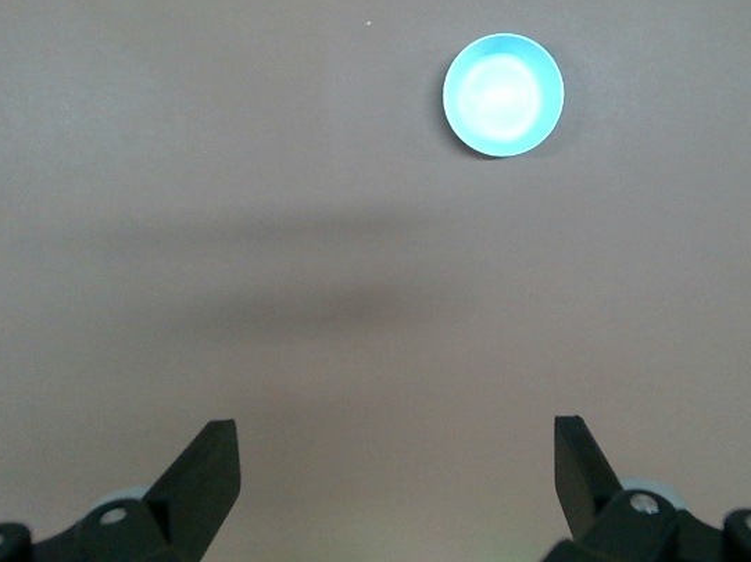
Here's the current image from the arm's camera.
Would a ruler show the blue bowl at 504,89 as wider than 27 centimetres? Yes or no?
No.

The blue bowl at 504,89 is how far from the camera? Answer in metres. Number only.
0.570

